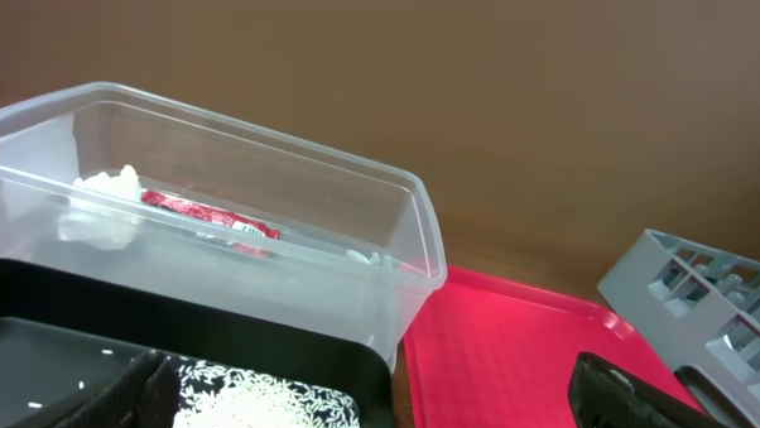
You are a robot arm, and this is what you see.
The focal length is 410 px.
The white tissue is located 0.224 metres from the end effector's fingertips.
